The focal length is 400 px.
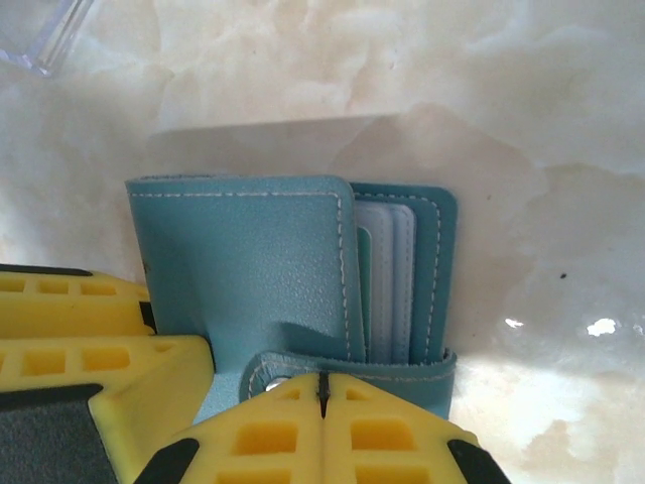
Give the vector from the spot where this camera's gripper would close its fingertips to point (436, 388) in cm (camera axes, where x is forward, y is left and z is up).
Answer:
(0.7, -2.8, -0.1)

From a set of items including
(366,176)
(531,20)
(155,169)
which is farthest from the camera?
(155,169)

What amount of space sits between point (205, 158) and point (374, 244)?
0.06 meters

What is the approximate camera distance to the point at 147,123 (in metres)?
0.12

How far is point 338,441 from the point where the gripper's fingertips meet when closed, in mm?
31

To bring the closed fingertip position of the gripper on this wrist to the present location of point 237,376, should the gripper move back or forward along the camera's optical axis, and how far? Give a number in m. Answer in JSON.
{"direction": "forward", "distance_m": 0.022}

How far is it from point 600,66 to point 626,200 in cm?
2.6

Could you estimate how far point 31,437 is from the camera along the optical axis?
0.235ft

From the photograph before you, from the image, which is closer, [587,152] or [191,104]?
[587,152]

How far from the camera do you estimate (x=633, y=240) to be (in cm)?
8.0

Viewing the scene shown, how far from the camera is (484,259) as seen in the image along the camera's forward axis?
0.09 m

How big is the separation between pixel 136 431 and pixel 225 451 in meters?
0.03

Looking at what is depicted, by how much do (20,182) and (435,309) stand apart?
0.505ft

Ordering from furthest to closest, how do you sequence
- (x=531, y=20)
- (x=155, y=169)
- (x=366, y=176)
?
(x=155, y=169) → (x=366, y=176) → (x=531, y=20)

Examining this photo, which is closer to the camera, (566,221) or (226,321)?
(566,221)

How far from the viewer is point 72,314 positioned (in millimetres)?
113

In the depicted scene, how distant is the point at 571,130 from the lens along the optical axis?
7.8 cm

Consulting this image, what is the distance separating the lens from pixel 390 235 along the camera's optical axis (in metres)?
0.09

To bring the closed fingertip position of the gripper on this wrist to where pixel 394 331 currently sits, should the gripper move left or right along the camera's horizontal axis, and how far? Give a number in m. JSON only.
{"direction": "right", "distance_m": 0.018}

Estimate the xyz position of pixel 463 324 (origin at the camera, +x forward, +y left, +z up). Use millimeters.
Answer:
(100, -35, -20)

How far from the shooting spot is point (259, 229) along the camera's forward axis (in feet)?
0.32

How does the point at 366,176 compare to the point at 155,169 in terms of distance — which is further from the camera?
the point at 155,169

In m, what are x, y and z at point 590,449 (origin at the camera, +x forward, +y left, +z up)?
(0.098, -0.067, -0.051)

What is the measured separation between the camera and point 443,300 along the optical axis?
9.7cm

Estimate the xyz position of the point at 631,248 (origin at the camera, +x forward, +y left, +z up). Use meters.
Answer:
(0.081, -0.063, 0.000)

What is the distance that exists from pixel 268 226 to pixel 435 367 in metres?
0.05

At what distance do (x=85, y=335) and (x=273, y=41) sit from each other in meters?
0.10
